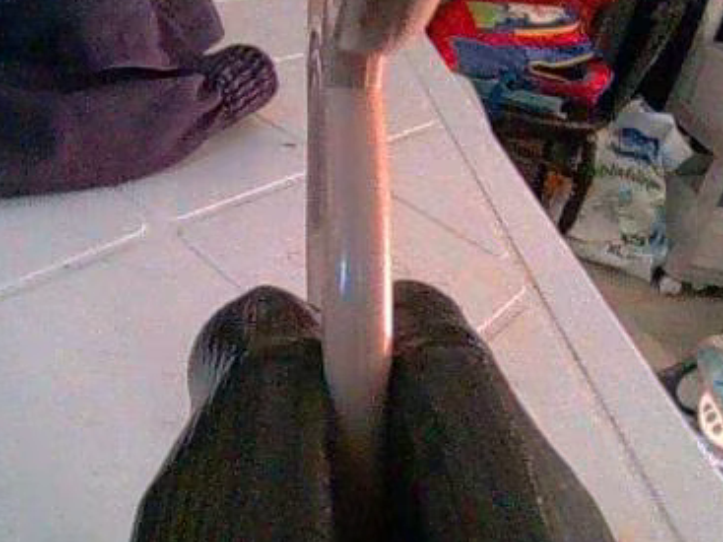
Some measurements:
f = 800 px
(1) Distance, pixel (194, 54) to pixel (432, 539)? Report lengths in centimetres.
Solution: ~31.4 cm.
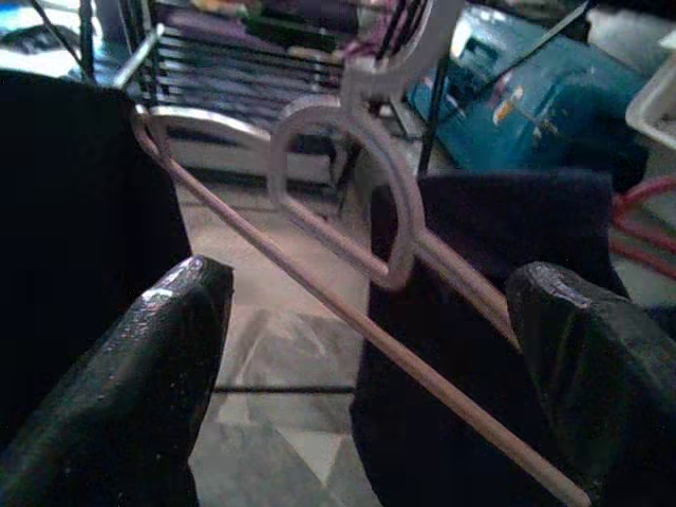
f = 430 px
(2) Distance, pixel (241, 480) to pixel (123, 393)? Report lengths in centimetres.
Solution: ~81.7 cm.
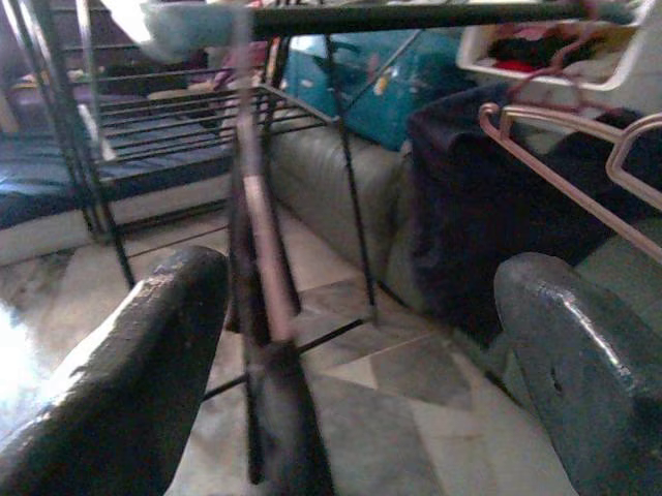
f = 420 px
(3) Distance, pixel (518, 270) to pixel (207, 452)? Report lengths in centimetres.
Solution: ~91.3 cm.
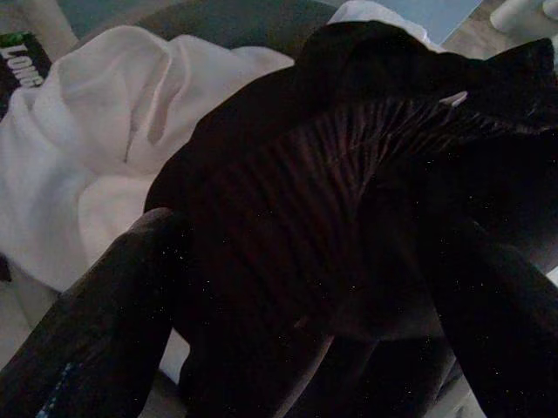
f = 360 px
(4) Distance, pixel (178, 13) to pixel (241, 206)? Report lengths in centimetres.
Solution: ~19.2 cm.
